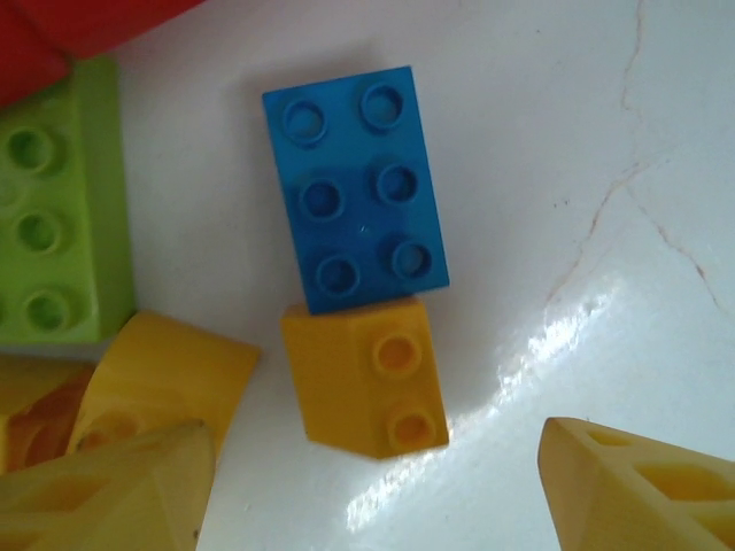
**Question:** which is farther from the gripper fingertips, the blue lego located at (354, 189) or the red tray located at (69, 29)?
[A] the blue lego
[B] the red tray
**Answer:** B

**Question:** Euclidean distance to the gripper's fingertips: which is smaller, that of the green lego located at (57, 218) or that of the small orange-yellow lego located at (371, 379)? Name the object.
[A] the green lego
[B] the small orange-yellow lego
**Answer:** B

